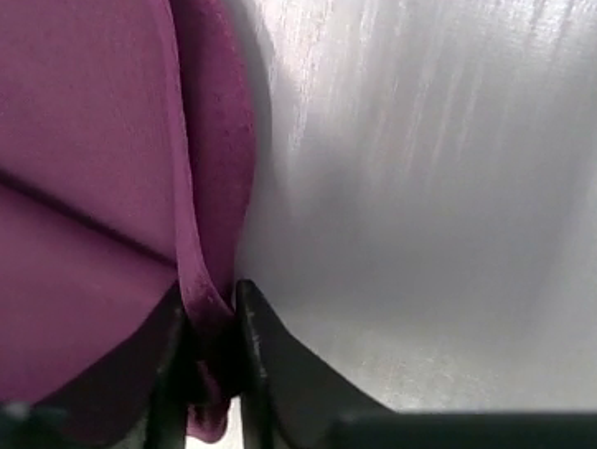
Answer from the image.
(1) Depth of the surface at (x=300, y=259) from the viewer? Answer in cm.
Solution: Somewhere near 14.2 centimeters.
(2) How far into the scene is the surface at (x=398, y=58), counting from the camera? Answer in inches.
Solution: 4.7 inches.
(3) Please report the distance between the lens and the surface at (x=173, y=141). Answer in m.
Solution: Estimated at 0.136 meters.
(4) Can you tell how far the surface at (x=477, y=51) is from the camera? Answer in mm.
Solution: Close to 113 millimeters.
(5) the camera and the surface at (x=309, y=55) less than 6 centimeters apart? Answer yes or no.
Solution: no
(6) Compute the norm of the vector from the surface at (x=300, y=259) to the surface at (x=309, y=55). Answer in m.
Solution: Best guess: 0.044 meters.
